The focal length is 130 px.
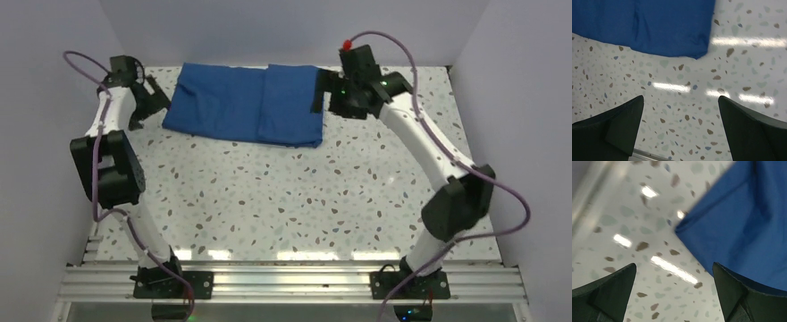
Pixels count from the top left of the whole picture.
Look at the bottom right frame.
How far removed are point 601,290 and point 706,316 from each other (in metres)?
0.284

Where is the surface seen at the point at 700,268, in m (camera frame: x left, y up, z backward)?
(-0.038, -0.052, -0.263)

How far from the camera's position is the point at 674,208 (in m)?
0.221

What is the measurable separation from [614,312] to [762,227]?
0.260m

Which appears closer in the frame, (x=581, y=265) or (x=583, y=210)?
(x=583, y=210)

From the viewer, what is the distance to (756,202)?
0.772ft

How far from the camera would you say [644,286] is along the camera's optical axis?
25.1 centimetres

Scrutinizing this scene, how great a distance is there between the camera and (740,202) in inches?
9.27

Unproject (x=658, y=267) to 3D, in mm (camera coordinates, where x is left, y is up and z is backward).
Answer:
(43, -46, -246)

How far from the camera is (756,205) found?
0.775ft

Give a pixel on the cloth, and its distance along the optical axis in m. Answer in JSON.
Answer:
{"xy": [740, 221], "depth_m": 0.246}

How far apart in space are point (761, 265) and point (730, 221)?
0.113 metres

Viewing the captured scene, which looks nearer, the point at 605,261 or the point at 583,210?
the point at 583,210

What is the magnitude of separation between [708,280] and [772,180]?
0.725ft

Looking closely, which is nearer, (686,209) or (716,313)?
(686,209)

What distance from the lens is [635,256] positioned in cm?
23.1

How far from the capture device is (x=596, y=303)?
77 millimetres

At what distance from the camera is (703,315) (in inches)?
11.80
